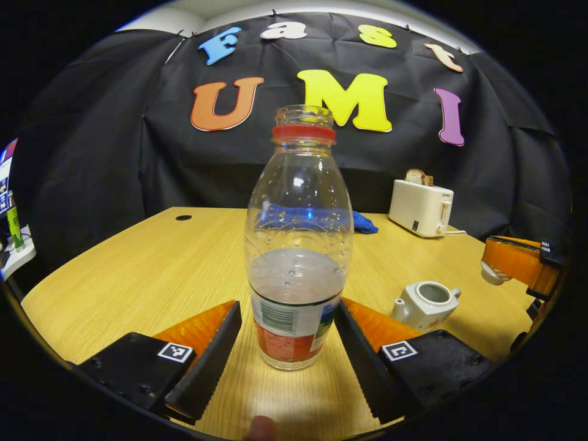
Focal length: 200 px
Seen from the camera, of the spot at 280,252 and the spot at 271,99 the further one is the spot at 271,99.
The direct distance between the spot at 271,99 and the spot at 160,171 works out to 54 centimetres.
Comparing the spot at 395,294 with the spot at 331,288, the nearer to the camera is the spot at 331,288.
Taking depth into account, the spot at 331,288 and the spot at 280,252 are 4 centimetres apart.
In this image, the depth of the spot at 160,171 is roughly 64 centimetres.
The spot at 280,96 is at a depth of 55 centimetres.
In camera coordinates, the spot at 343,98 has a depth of 54 centimetres.
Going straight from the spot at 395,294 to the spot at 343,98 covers 67 centimetres.
